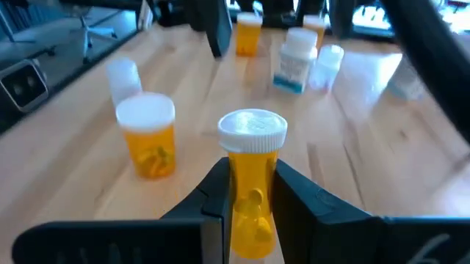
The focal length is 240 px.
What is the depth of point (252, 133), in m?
0.078
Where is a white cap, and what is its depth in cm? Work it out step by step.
Position in the image: (252, 127)
Opposite edges: (218, 130), (286, 130)
Span in the image = 286 - 218 = 68 px
Actual span ≈ 2.3 cm
Depth = focal length * actual span / span in the image = 240 * 2.3 / 68 = 8.1 cm
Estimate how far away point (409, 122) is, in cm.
32.4
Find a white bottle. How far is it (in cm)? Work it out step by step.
Position in the image: (297, 52)
Opposite edges: (284, 89), (307, 29)
Span in the image = sqrt((307 - 284)^2 + (89 - 29)^2) = 64 px
Actual span ≈ 8.6 cm
Depth = focal length * actual span / span in the image = 240 * 8.6 / 64 = 32.2 cm
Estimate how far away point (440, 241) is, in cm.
3.7
